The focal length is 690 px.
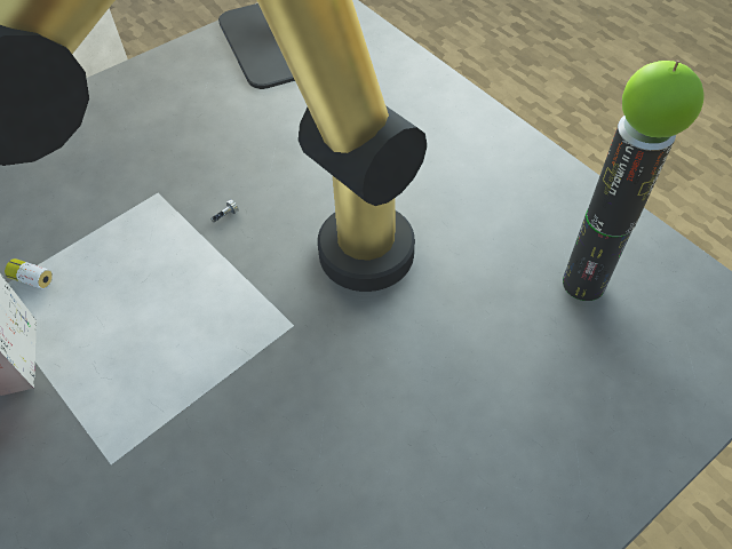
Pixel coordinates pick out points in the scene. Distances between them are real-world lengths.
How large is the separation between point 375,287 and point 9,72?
1.637ft

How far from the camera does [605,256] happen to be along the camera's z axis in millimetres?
769

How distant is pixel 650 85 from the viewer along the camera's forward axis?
0.590 m

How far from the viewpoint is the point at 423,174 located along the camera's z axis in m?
0.980

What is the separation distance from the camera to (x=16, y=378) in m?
0.771

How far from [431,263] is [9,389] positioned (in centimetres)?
51.9

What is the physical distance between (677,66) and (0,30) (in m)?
0.524

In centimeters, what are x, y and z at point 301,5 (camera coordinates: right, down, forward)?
(-4.9, -20.4, 52.0)

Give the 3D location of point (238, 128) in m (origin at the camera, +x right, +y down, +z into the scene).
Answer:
(-0.193, -0.221, 1.045)

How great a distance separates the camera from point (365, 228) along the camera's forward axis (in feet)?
2.621

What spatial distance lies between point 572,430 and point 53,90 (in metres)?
0.598

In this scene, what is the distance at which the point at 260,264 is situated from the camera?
0.892m

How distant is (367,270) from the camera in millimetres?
840

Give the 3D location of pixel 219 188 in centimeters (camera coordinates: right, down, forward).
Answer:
(-20.7, -12.2, 97.3)

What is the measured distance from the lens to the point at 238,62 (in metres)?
1.131

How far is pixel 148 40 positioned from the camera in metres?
2.715
